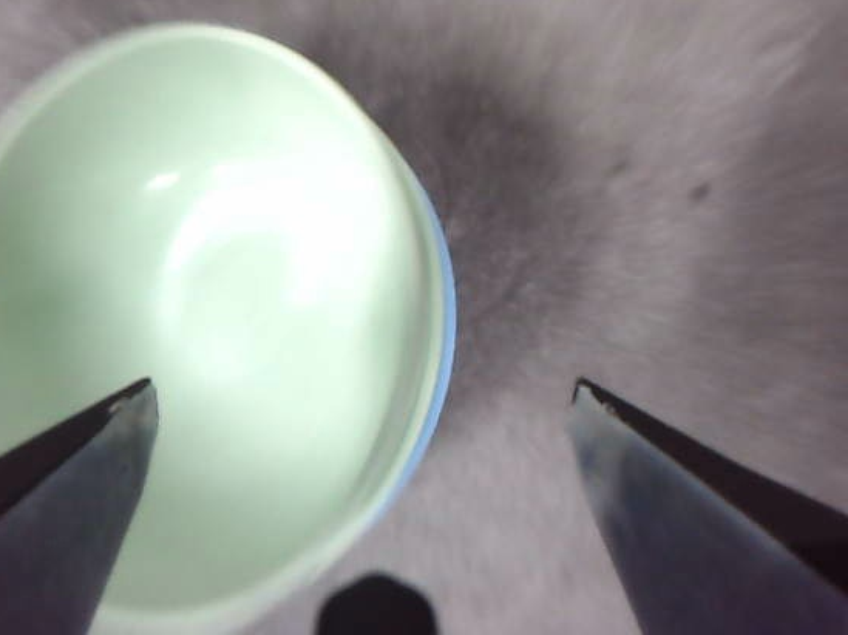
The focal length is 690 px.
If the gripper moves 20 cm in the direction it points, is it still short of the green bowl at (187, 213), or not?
No

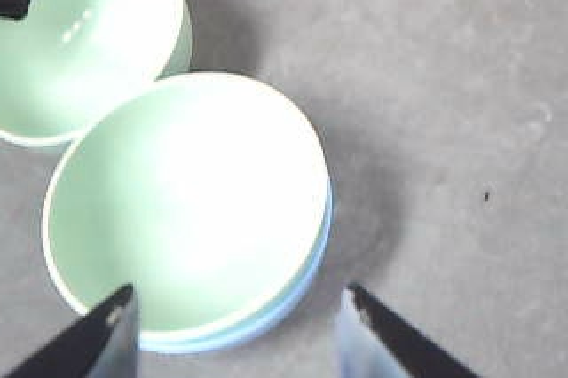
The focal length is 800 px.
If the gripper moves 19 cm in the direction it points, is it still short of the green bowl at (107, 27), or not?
Yes

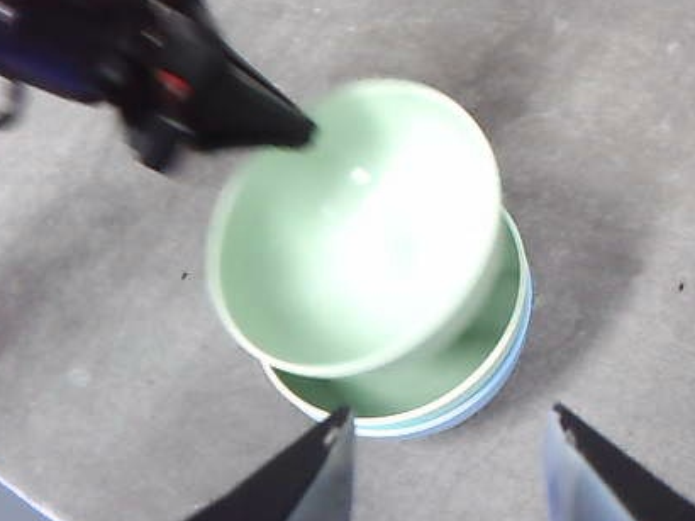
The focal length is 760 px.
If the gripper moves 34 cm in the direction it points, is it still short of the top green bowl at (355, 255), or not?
No

